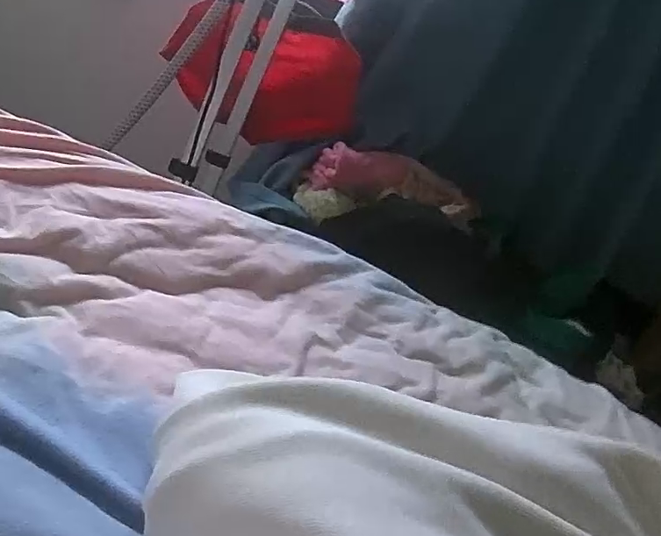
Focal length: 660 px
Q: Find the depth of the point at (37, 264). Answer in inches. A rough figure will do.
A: 16 in.
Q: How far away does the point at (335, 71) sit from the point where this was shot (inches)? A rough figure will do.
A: 51 in.
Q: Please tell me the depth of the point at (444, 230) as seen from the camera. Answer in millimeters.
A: 1204 mm.
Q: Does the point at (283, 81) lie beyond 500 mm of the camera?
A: Yep.
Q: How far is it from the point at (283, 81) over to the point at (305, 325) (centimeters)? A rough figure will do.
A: 83 cm.
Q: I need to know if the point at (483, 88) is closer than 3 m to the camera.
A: Yep.
